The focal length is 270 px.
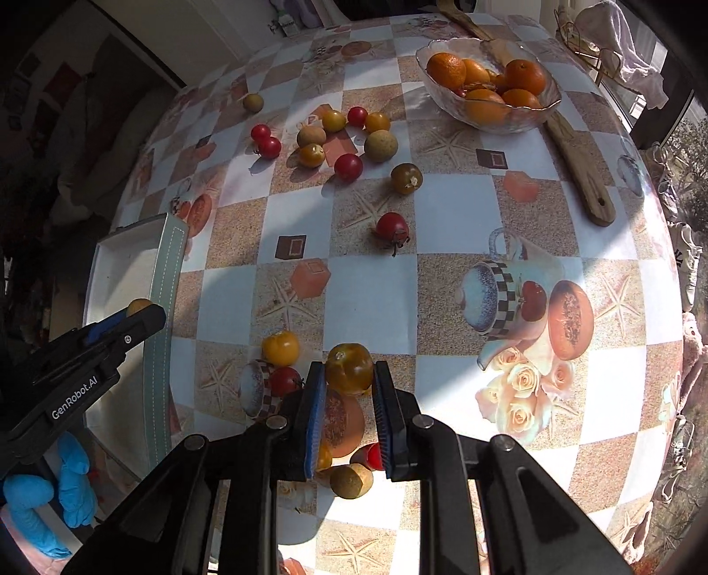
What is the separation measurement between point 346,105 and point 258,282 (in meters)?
0.197

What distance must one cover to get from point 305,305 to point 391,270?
0.066 meters

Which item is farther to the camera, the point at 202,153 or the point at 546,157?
the point at 202,153

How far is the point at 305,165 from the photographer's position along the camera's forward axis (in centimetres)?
21.2

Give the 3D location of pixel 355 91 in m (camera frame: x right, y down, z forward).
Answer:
(0.009, -0.222, 0.225)

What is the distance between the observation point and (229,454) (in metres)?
0.064

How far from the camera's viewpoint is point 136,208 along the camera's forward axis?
1.021ft

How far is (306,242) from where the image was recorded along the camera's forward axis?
20.3 cm

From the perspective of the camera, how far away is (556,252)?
14.6 centimetres

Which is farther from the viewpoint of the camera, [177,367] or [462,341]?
[177,367]

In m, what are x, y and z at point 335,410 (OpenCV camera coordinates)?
(-0.008, 0.073, 0.173)

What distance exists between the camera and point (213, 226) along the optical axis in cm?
24.0

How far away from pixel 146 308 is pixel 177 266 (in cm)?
10.7

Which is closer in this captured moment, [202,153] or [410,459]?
[410,459]

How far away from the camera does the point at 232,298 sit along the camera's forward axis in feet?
0.705

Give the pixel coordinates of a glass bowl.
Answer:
(547, 104)

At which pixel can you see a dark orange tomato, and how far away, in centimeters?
[348,368], 11.1 centimeters

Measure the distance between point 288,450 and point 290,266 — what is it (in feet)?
0.507

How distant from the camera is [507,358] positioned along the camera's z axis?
147 millimetres
